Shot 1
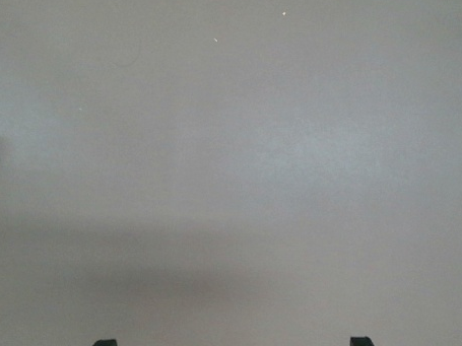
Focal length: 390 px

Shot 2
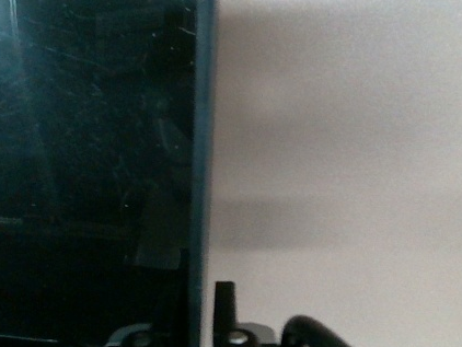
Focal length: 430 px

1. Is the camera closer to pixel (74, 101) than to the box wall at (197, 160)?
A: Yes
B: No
B
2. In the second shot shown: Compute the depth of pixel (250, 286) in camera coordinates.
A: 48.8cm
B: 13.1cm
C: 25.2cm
C
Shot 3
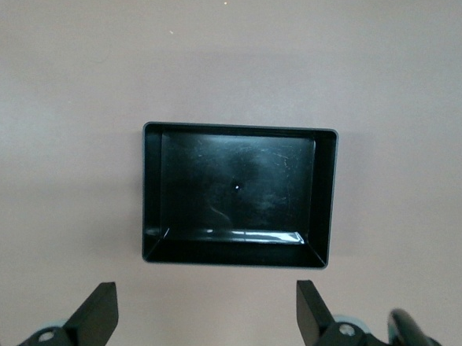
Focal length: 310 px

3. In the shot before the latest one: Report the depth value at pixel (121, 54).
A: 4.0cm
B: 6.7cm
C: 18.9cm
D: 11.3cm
C
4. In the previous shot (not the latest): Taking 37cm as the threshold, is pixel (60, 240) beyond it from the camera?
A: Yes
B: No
B
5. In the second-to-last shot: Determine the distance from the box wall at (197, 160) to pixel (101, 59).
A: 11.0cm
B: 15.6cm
A
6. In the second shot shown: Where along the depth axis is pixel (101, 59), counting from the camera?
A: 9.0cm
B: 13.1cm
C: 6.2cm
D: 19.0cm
D
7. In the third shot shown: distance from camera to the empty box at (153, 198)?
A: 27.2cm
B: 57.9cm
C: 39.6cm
B
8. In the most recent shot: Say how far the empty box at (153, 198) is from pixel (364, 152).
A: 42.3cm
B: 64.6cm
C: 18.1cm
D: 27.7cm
A
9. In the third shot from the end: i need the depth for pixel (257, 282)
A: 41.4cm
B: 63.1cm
B
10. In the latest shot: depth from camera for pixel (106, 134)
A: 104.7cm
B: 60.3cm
B
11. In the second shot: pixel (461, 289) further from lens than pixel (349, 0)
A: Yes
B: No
A
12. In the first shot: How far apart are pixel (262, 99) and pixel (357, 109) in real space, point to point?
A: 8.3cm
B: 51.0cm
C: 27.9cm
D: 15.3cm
D
